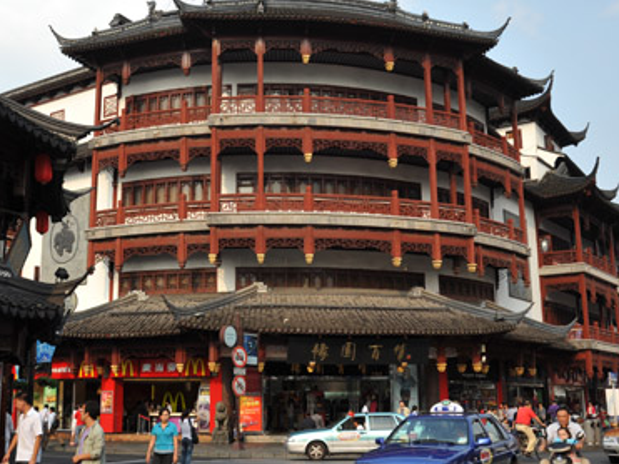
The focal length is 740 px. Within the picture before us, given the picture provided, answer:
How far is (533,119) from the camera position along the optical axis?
1786 inches

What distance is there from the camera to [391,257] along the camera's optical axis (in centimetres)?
3191

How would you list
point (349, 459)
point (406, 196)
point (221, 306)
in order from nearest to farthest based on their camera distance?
point (349, 459)
point (221, 306)
point (406, 196)

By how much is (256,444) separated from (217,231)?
8.13m

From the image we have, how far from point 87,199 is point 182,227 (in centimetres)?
636

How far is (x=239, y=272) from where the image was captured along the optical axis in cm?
3061

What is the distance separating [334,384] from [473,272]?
8.47 meters

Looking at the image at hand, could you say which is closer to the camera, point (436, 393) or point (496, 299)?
point (436, 393)

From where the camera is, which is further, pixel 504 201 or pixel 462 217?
pixel 504 201

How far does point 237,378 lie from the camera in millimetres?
23347

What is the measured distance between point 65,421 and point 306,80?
18.3 metres

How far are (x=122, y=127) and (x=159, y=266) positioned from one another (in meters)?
6.22

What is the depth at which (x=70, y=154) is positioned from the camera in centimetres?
1452

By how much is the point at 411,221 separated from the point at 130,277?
39.6ft

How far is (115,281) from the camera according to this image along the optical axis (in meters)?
31.9

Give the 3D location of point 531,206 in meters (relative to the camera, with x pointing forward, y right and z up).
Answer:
(41.21, 11.95, 1.42)

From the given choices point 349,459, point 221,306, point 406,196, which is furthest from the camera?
point 406,196

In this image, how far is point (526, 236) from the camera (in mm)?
37231

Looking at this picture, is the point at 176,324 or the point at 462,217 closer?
the point at 176,324

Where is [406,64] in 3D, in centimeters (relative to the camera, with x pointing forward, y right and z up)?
(3406, 438, 763)

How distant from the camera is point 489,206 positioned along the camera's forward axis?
37.1 meters

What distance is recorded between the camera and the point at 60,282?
1539 cm

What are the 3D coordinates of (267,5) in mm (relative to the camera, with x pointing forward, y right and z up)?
(31428, -1777, 9623)
